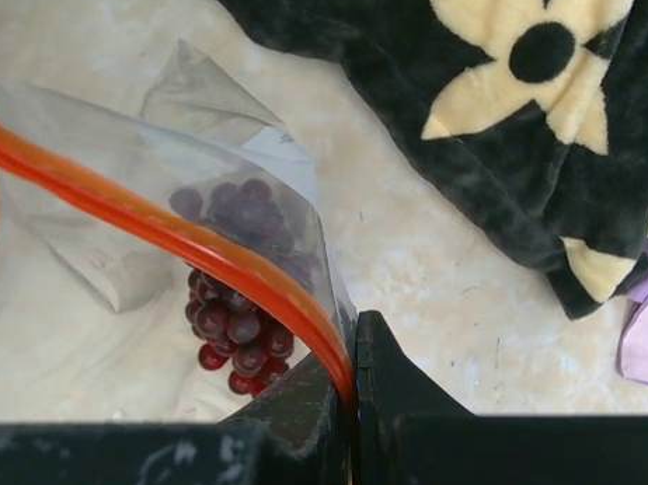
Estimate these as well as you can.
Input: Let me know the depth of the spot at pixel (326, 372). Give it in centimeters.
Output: I'd say 9.6 cm.
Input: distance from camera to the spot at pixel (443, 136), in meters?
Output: Estimated at 0.341 m.
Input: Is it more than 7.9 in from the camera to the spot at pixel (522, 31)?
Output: Yes.
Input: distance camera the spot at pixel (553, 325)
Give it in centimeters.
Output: Its depth is about 43.1 cm.
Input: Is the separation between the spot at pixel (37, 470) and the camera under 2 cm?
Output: No.
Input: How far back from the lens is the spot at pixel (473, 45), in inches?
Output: 11.0 in or so.
